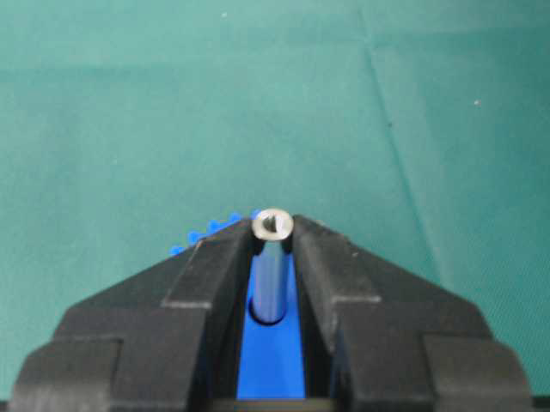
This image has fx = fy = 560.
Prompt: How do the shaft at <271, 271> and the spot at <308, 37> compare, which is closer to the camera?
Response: The shaft at <271, 271>.

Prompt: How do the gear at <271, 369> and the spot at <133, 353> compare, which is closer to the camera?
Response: The spot at <133, 353>.

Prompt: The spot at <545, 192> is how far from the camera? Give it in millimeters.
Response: 258 mm.

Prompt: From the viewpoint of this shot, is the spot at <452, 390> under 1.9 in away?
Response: No.

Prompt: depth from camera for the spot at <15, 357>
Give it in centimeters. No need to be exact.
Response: 21 cm.

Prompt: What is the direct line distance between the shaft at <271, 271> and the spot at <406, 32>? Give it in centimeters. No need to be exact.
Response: 20 cm.

